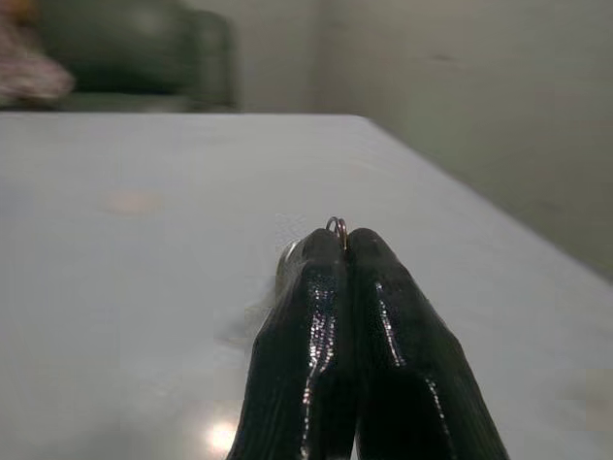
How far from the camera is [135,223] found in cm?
34.6

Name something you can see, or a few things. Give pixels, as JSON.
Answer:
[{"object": "keys", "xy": [337, 225]}]

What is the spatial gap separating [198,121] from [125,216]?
55.5 cm

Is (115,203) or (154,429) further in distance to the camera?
(115,203)

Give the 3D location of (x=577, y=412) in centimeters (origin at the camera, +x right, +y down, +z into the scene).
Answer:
(13.8, 9.3, 20.2)

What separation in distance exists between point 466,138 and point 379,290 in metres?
0.88

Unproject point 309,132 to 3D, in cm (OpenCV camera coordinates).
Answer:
(0.7, -20.7, 83.5)

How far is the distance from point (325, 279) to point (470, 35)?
93.7 cm

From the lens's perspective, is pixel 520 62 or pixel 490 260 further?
pixel 520 62

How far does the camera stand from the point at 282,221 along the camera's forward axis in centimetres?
37.3

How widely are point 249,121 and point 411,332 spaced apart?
0.86m

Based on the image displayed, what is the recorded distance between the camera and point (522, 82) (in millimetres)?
789

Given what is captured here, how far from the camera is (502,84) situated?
2.623 feet

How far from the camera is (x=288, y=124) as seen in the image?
856 millimetres

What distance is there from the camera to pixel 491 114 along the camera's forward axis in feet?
2.67

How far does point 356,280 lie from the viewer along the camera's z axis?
0.07m

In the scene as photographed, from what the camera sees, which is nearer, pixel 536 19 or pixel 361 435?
pixel 361 435

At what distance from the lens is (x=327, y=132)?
0.82 metres
